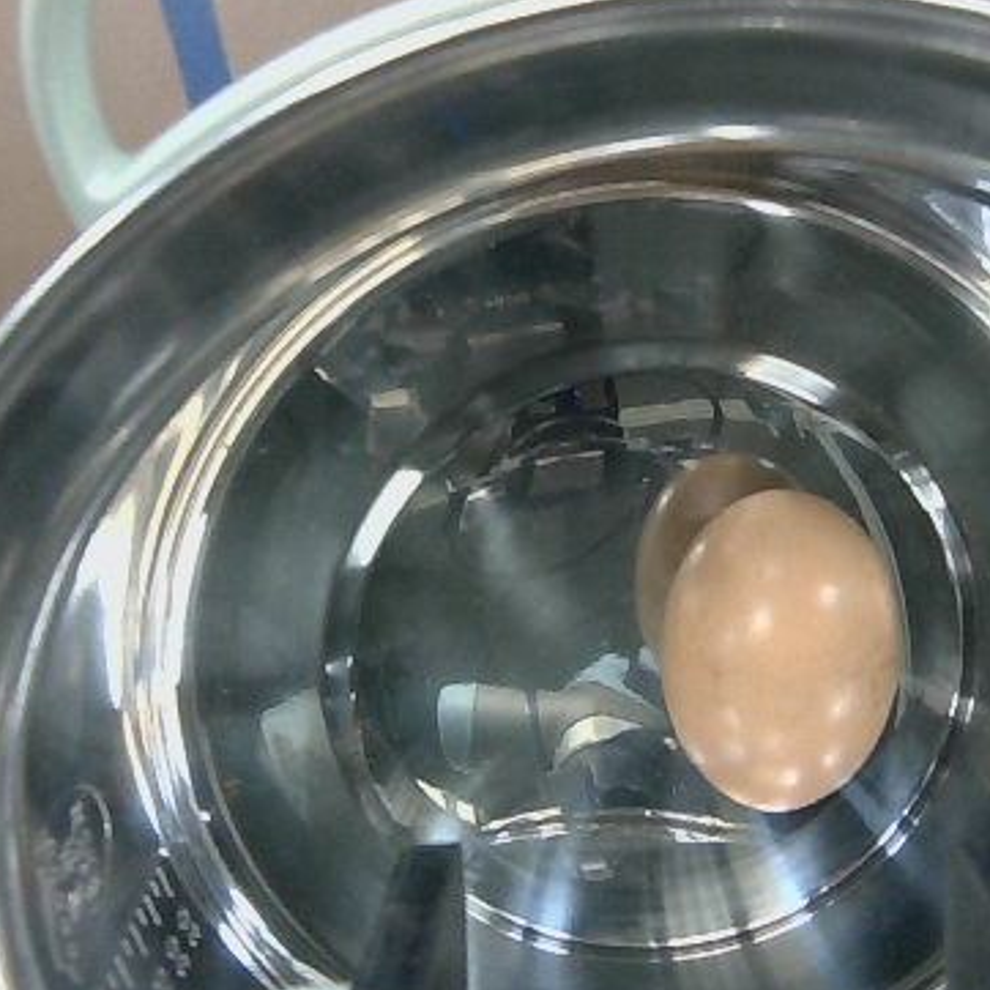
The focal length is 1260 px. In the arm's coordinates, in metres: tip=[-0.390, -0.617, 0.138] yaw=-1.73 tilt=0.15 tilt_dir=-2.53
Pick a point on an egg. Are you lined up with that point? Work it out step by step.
Egg: at (783, 652)
Going straight down, the gripper lands at: (609, 613)
Error right in the picture ≈ 0.026 m
Error up in the picture ≈ 0.008 m, ignoring height (the point only appears below the landing spot because of the viewpoint)
Picture right, in the arm's axes = (cos(yaw), sin(yaw)) = (cos(-1.73), sin(-1.73)) = (-0.159, -0.987)
Picture up, in the arm's axes = (-sin(yaw), cos(yaw)) = (0.987, -0.159)
Move = error right × picture right + error up × picture up = 0.026 × (-0.159, -0.987) + 0.008 × (0.987, -0.159) = (0.004, -0.027) m
New position = tip + move = (-0.390, -0.617) + (0.004, -0.027) = (-0.386, -0.644) m
Distance to move = √(0.004² + (-0.027)²) = 0.027 m
Lined up (within 0.02 m)? 0.027 ≥ 0.02, so no
